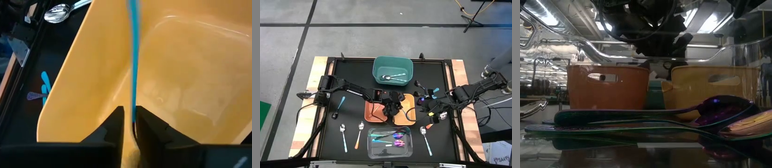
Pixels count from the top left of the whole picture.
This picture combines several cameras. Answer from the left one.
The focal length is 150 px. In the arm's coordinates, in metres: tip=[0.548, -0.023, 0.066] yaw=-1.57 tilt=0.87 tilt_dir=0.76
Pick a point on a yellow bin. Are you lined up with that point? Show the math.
Yellow bin: at (188, 70)
Going straight down, the gripper lands at: (161, 114)
Offset right in the image ≈ 0.030 m
Offset up in the image ≈ 0.041 m
Image right, in the arm's axes = (cos(yaw), sin(yaw)) = (cos(-1.57), sin(-1.57)) = (0.001, -1.000)
Image up, in the arm's axes = (-sin(yaw), cos(yaw)) = (1.000, 0.001)
Move = offset right * image right + offset up * image up = 0.030 * (0.001, -1.000) + 0.041 * (1.000, 0.001) = (0.041, -0.030) m
New position = tip + move = (0.548, -0.023) + (0.041, -0.030) = (0.589, -0.053) m
Distance to move = sqrt(0.041^2 + (-0.030)^2) = 0.051 m
Lined up (within 0.02 m)? 0.051 >= 0.02, so no
